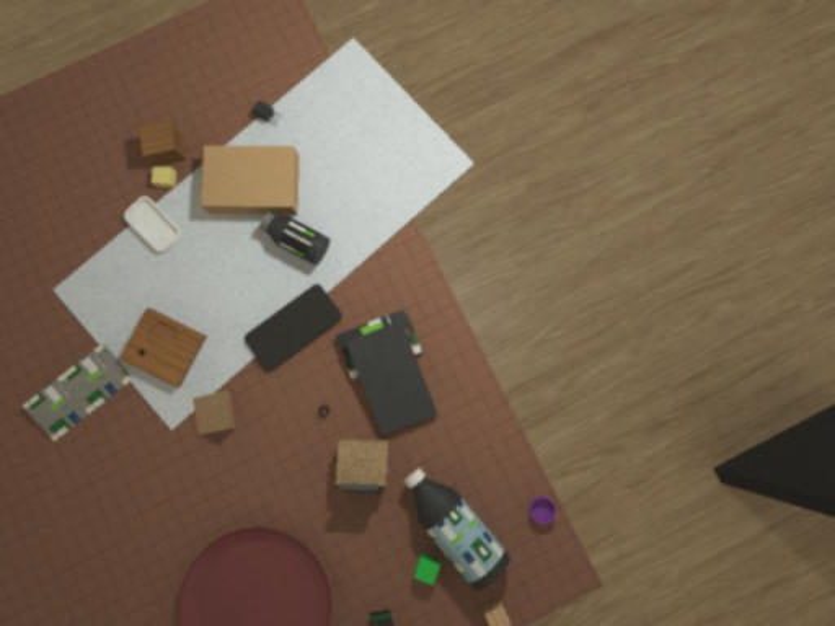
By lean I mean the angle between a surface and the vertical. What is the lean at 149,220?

89 degrees

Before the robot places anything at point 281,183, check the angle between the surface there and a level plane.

0 degrees

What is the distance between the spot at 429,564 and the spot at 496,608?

0.115 m

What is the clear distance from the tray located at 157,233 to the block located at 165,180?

0.023 m

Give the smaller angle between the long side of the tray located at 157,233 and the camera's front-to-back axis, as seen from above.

45 degrees

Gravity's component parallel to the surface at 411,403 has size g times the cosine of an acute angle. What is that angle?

81 degrees

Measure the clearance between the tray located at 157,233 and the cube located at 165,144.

0.055 m

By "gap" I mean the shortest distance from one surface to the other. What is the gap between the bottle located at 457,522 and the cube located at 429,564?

0.017 m

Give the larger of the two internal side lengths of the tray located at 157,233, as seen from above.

0.084 m

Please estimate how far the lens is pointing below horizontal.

83 degrees

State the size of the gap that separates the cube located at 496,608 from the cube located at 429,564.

0.085 m

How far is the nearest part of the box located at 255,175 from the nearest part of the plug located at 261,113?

0.053 m

